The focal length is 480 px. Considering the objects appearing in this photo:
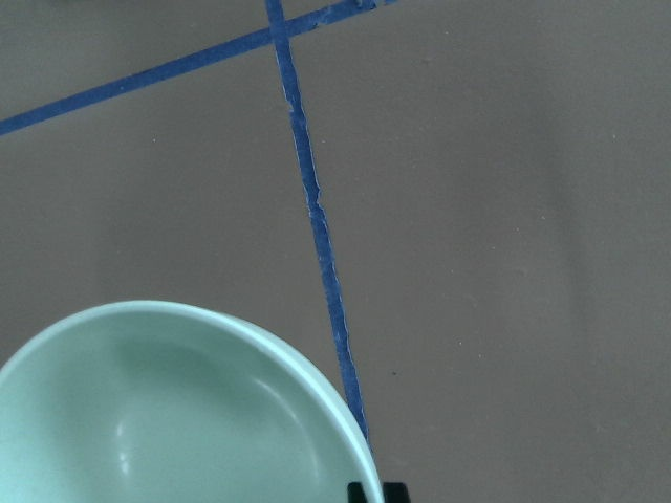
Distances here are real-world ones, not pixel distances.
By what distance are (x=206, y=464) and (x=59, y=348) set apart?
72 millimetres

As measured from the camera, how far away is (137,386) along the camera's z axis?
7.66 inches

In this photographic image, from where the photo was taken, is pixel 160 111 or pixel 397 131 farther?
pixel 160 111

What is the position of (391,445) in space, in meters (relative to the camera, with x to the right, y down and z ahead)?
(0.033, 0.119, 0.293)

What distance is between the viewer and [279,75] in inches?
11.53

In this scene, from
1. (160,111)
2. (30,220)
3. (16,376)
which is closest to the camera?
(16,376)

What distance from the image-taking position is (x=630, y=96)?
245 millimetres

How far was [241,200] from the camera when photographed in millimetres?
306

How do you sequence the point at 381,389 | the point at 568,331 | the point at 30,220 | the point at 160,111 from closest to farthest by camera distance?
the point at 568,331, the point at 381,389, the point at 160,111, the point at 30,220

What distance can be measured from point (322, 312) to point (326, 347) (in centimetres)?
2.2

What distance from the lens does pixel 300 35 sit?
288 millimetres

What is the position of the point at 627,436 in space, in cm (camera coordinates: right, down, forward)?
(15.5, 10.0, 25.8)

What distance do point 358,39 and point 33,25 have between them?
9.26 inches

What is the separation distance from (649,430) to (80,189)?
1.247 ft

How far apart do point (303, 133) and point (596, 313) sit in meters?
0.19

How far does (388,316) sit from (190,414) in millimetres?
132

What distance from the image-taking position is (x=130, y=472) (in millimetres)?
195

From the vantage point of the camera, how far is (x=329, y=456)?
18.8 centimetres

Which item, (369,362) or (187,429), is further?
(369,362)

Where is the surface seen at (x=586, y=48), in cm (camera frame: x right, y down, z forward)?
(12.8, -10.4, 24.9)

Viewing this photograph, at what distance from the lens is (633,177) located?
248 millimetres

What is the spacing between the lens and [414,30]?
270 mm

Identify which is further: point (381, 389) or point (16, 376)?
point (381, 389)
